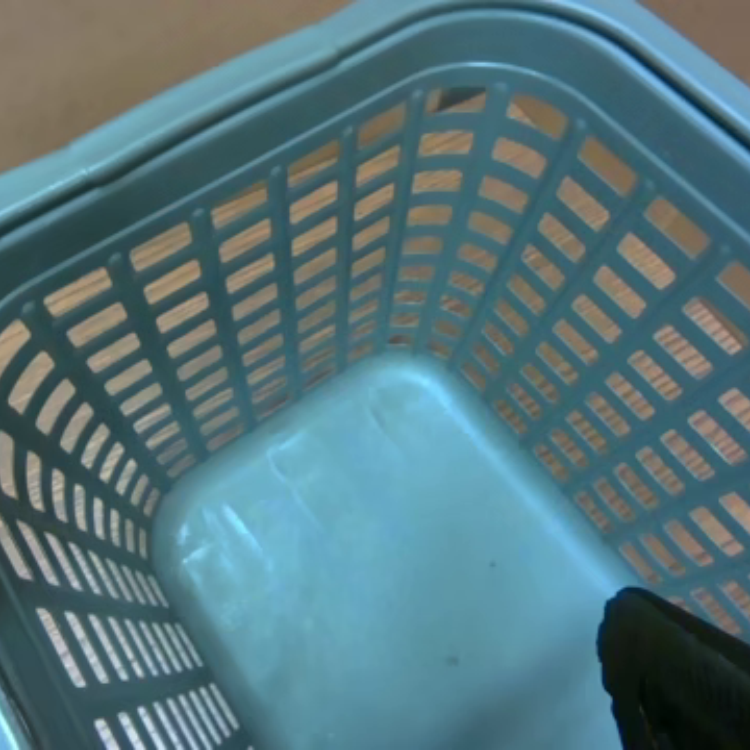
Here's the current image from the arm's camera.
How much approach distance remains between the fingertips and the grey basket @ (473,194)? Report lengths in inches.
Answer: 9.5 inches.
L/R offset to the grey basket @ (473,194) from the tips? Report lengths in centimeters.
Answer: Right 8.7 centimeters.
